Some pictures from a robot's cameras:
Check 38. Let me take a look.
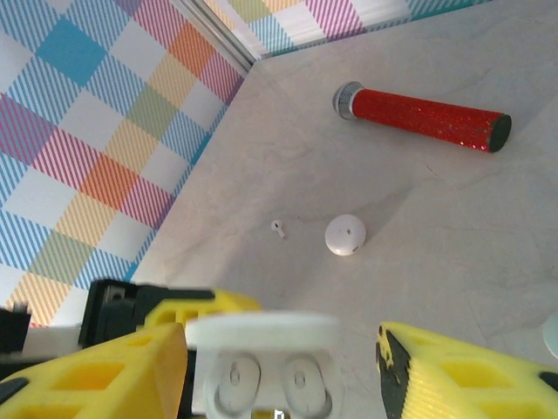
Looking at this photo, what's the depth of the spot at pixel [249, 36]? 77.8cm.
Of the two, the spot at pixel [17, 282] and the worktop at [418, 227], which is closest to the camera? The worktop at [418, 227].
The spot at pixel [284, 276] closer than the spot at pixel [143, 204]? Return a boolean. True
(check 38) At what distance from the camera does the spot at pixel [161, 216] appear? 78.9cm.
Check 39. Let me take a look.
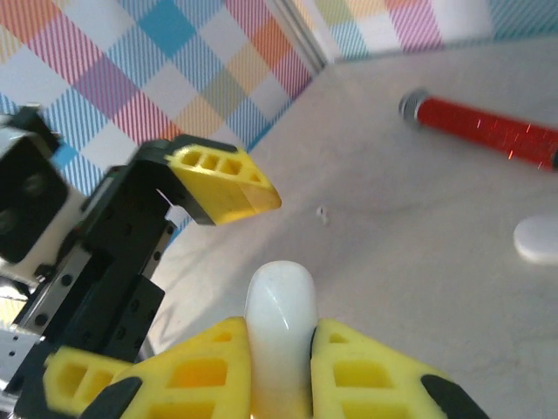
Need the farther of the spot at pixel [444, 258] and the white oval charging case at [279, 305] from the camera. The spot at pixel [444, 258].
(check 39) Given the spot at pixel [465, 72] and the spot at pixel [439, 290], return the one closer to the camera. The spot at pixel [439, 290].
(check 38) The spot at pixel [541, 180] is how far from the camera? 30.6cm.
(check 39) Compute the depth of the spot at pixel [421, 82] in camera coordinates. 57.1cm.
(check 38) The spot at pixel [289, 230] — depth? 47.8cm.
